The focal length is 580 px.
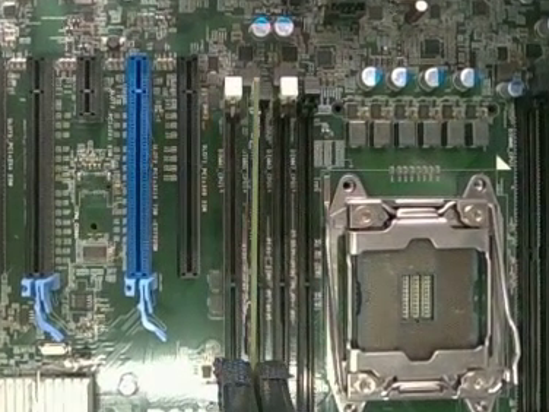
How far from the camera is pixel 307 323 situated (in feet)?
0.82

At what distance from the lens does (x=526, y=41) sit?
0.26m

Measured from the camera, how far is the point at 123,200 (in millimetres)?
239

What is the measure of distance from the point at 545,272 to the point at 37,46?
9.31 inches

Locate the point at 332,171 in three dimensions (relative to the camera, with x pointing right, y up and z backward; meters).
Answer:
(0.024, 0.015, -0.248)

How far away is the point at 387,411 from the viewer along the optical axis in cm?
25.6

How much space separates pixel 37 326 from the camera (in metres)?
0.24

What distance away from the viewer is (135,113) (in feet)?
0.75

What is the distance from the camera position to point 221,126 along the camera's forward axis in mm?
242

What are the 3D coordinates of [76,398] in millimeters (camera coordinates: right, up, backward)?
(-81, -78, -233)

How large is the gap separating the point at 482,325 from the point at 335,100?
0.376 feet

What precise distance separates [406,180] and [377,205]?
18 mm

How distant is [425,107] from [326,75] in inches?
1.77

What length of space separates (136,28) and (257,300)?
12.6 centimetres

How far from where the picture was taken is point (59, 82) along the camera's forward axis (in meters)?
0.23

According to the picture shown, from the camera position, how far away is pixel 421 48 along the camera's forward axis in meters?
0.25

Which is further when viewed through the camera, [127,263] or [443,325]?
[443,325]

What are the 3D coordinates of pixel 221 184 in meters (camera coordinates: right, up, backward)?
(-0.023, 0.009, -0.243)

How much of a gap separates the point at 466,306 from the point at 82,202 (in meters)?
0.17
